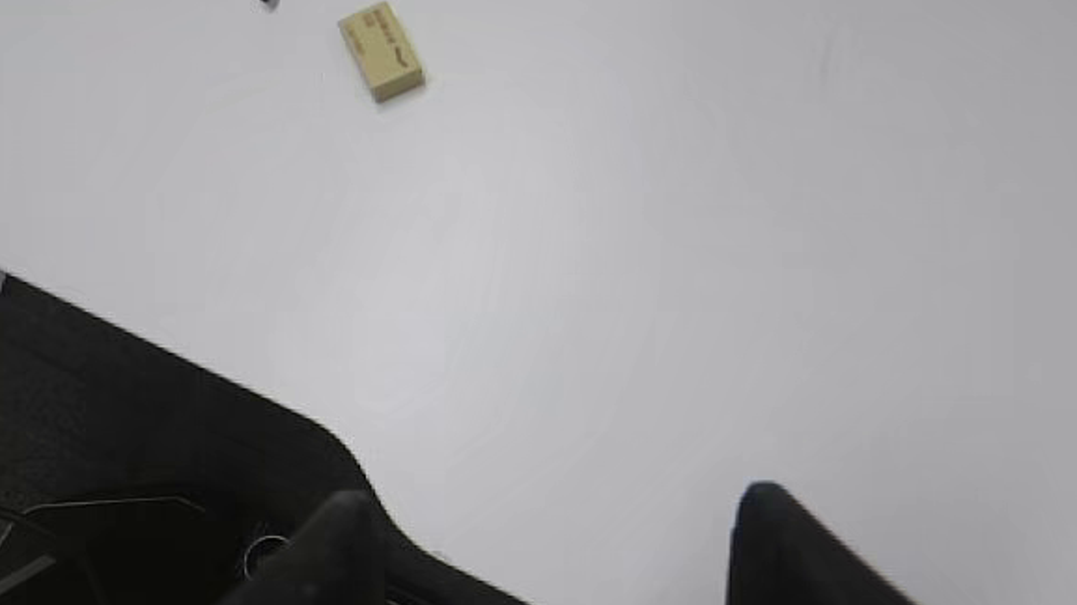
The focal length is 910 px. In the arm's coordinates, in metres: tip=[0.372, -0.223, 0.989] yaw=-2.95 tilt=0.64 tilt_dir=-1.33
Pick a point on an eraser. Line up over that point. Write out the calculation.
Eraser: at (381, 51)
Where the gripper would land: (572, 562)
Offset right in the image ≈ -0.069 m
Offset up in the image ≈ 0.191 m
Image right, in the arm's axes = (cos(yaw), sin(yaw)) = (cos(-2.95), sin(-2.95)) = (-0.982, -0.190)
Image up, in the arm's axes = (-sin(yaw), cos(yaw)) = (0.190, -0.982)
Move = offset right × image right + offset up × image up = -0.069 × (-0.982, -0.190) + 0.191 × (0.190, -0.982) = (0.104, -0.174) m
New position = tip + move = (0.372, -0.223) + (0.104, -0.174) = (0.476, -0.397) m
Distance to move = √(0.104² + (-0.174)²) = 0.203 m
Already lined up (within 0.02 m)? 0.203 ≥ 0.02, so no
